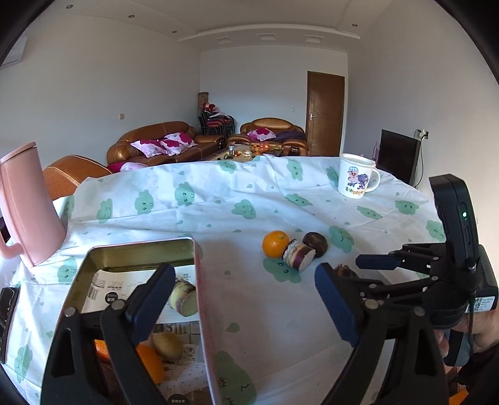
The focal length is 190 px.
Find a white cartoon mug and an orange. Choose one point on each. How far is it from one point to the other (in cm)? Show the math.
White cartoon mug: pixel (357, 170), depth ~ 38.4 cm
Orange: pixel (274, 244), depth ~ 23.5 cm
Difference in the image plane ~ 26.8 cm
Depth difference = 38.4 - 23.5 = 14.9 cm
Distance = sqrt(difference in the image plane**2 + depth difference**2) = sqrt(26.8**2 + 14.9**2) = 30.7 cm
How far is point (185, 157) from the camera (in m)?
2.44
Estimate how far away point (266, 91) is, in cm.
370.4
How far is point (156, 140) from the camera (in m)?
2.59
